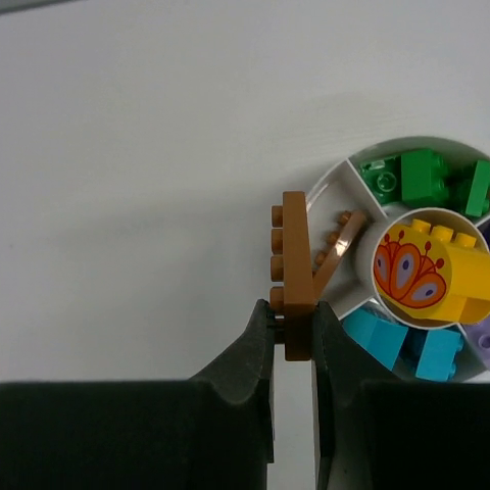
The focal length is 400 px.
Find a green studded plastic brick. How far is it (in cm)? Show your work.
Position in the image: (425, 170)
Edge pixels: (401, 179), (445, 177)
Size in the image = sqrt((445 - 401)**2 + (179 - 177)**2) = 44 px
True size ~ 2.7 cm
Distance from the camera = focal length * true size / size in the image = 400 * 2.7 / 44 = 24.5 cm
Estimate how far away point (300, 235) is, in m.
0.150
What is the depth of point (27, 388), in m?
0.033
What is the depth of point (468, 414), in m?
0.032
